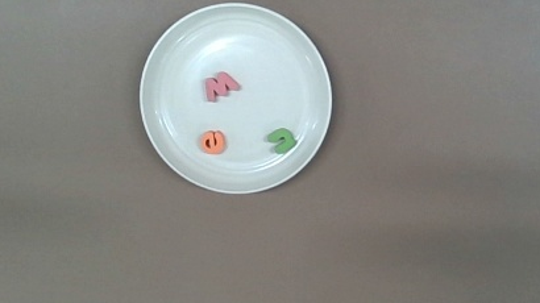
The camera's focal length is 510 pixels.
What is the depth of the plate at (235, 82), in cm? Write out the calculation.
Real size ≈ 19.9 cm
Edge pixels: (140, 98), (331, 98)
Size in pixels = 331 - 140 = 191 px
Depth = focal length · real size / size in pixels = 510 · 19.9 / 191 = 53.1 cm
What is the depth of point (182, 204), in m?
0.58
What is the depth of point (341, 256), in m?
0.59
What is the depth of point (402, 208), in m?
0.58
